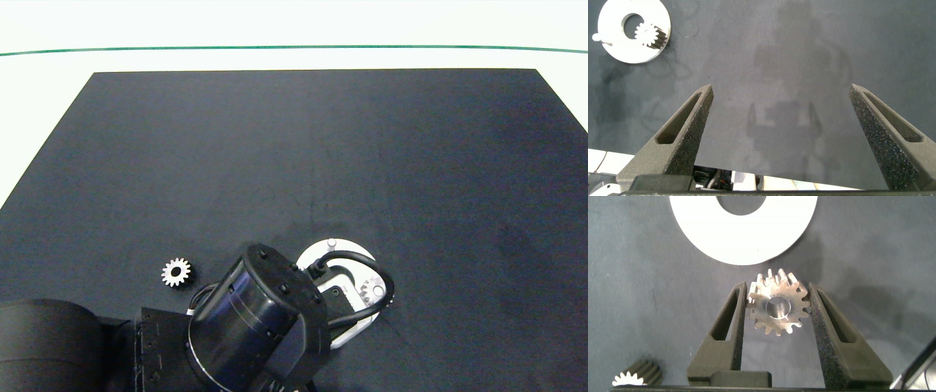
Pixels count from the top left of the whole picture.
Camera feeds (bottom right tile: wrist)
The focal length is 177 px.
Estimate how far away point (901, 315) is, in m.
0.181
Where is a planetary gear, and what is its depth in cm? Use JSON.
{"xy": [777, 306], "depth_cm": 12.6}
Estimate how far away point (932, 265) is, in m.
0.169
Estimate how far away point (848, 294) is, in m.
0.180
